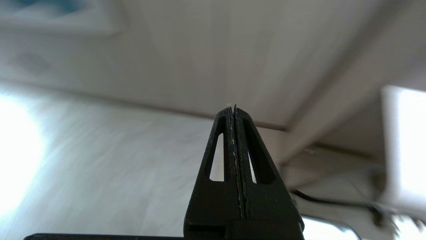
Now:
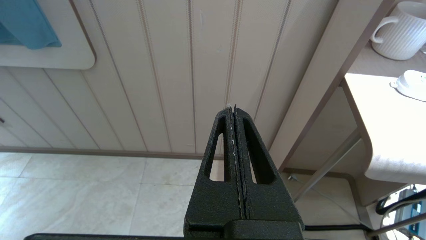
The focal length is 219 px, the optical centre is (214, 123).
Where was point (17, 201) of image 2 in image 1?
[61, 142]
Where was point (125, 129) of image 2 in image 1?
[150, 90]
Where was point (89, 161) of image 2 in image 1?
[118, 113]
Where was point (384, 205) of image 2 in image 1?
hidden
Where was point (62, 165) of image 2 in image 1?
[95, 114]
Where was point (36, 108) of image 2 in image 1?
[67, 64]
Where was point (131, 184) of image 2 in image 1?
[156, 139]
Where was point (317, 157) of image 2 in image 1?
[341, 136]
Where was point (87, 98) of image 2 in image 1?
[114, 60]
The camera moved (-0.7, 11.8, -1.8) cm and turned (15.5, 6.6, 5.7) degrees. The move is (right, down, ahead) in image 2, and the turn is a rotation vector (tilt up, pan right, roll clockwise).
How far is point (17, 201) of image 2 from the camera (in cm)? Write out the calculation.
Same point in image 1: (61, 142)
Lens distortion: small
With the camera's turn undone = (61, 142) rotated by (-15.5, -6.6, -5.7) degrees = (12, 230)
Shift in y = 230 - 201 = 29 px
Pixels from centre = 230 - 123 = 107 px
Depth = (focal length * move down - pixels from centre * move ahead) / shift = (219 * 11.8 - 107 * (-1.8)) / 29 = (2584.2 - (-192.6)) / 29 = 2776.8 / 29 = 95.8 cm
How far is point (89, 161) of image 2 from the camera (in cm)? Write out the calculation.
Same point in image 1: (118, 113)
Lens distortion: small
With the camera's turn undone = (118, 113) rotated by (-15.5, -6.6, -5.7) degrees = (85, 186)
Shift in y = 186 - 161 = 25 px
Pixels from centre = 186 - 123 = 63 px
Depth = (focal length * move down - pixels from centre * move ahead) / shift = (219 * 11.8 - 63 * (-1.8)) / 25 = (2584.2 - (-113.4)) / 25 = 2697.6 / 25 = 107.9 cm
